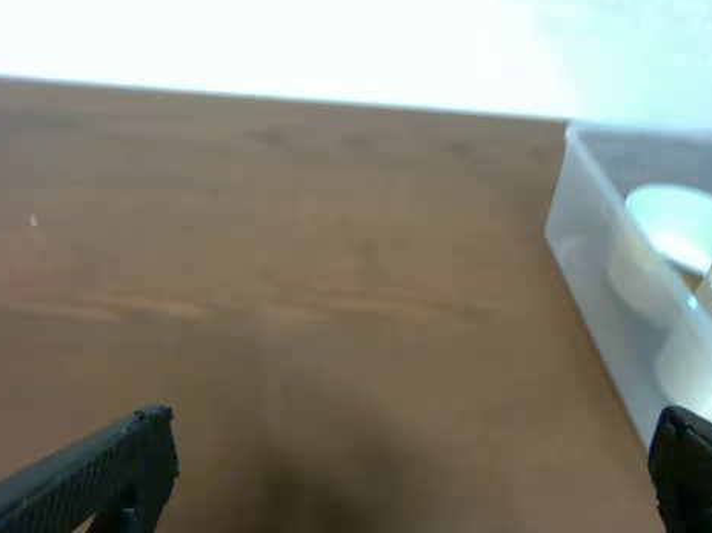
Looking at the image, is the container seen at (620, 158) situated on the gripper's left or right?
right

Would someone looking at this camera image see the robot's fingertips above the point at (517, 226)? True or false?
false

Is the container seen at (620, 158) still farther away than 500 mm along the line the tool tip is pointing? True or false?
false

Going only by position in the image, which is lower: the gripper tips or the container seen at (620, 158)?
the gripper tips

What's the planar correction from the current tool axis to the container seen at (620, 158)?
172 mm right, 31 mm down

